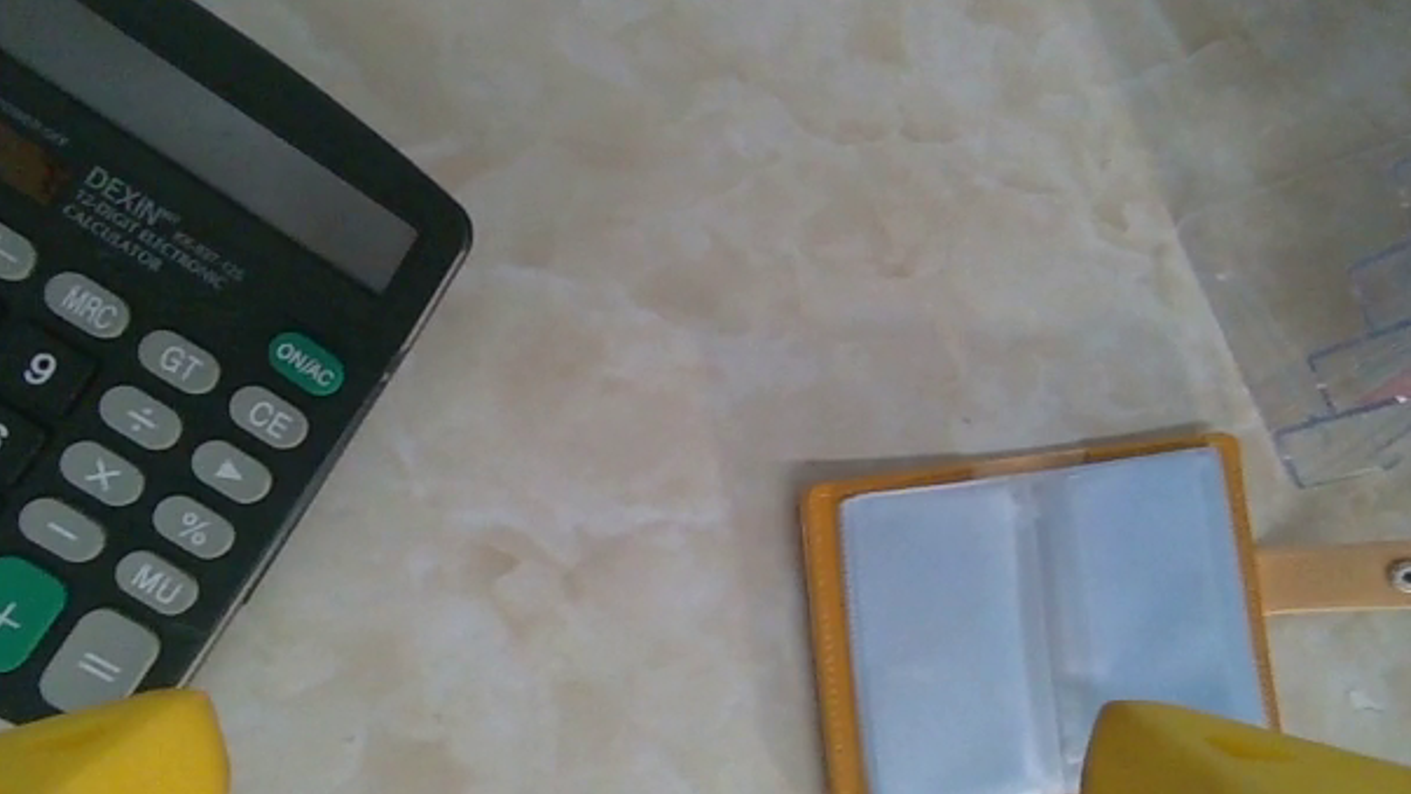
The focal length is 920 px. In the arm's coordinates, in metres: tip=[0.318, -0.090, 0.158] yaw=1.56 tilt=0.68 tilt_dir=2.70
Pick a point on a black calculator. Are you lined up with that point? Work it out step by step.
Black calculator: at (127, 471)
Spot straight below the gripper: (467, 626)
Error right in the image ≈ -0.075 m
Error up in the image ≈ 0.034 m
Image right, in the arm's axes = (cos(yaw), sin(yaw)) = (cos(1.56), sin(1.56)) = (0.011, 1.000)
Image up, in the arm's axes = (-sin(yaw), cos(yaw)) = (-1.000, 0.011)
Move = error right × image right + error up × image up = -0.075 × (0.011, 1.000) + 0.034 × (-1.000, 0.011) = (-0.035, -0.075) m
New position = tip + move = (0.318, -0.090) + (-0.035, -0.075) = (0.283, -0.165) m
Distance to move = √((-0.035)² + (-0.075)²) = 0.083 m
Lined up (within 0.02 m)? 0.083 ≥ 0.02, so no
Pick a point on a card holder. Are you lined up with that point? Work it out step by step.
Card holder: at (1037, 647)
Spot straight below the gripper: (467, 626)
Error right in the image ≈ 0.163 m
Error up in the image ≈ -0.008 m
Image right, in the arm's axes = (cos(yaw), sin(yaw)) = (cos(1.56), sin(1.56)) = (0.011, 1.000)
Image up, in the arm's axes = (-sin(yaw), cos(yaw)) = (-1.000, 0.011)
Move = error right × image right + error up × image up = 0.163 × (0.011, 1.000) + (-0.008) × (-1.000, 0.011) = (0.010, 0.163) m
New position = tip + move = (0.318, -0.090) + (0.010, 0.163) = (0.328, 0.073) m
Distance to move = √(0.010² + 0.163²) = 0.163 m
Lined up (within 0.02 m)? 0.163 ≥ 0.02, so no
